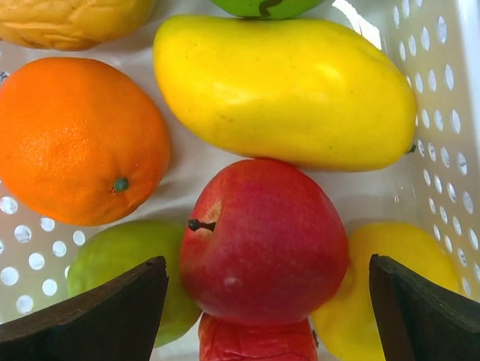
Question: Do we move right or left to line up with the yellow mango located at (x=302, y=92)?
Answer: Right, as far as I can tell.

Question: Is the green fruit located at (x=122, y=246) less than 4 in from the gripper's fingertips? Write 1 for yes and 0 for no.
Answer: 1

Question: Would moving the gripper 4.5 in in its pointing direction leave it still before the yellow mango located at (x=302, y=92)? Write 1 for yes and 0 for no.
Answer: 0

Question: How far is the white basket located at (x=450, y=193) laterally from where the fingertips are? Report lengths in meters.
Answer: 0.076 m to the right.

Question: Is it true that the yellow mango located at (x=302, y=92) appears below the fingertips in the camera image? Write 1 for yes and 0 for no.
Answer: 0.

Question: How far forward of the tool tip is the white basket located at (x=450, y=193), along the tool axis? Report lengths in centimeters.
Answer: The white basket located at (x=450, y=193) is 2.3 cm ahead.

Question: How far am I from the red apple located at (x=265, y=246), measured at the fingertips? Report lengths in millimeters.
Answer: It's 15 mm.

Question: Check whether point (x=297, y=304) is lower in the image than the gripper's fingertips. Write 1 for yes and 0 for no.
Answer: 1.

